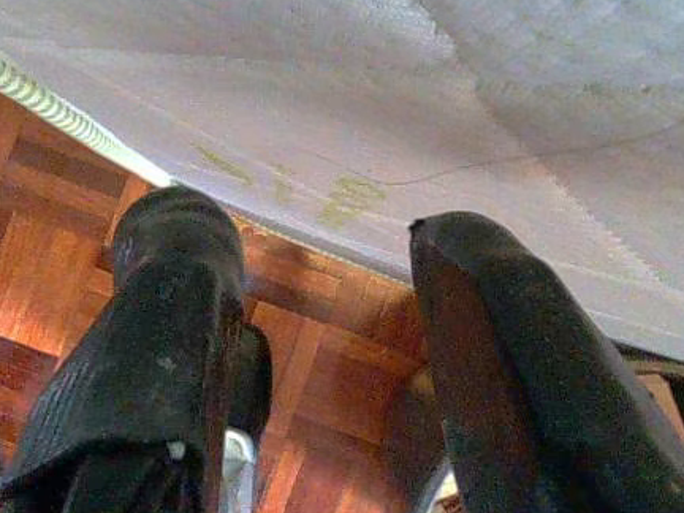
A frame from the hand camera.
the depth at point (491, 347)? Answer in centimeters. 7.2
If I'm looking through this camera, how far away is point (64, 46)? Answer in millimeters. 168
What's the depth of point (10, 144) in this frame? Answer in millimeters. 663
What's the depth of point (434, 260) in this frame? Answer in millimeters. 97
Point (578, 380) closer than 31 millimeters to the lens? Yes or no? No
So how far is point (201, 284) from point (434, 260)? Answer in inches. 1.5
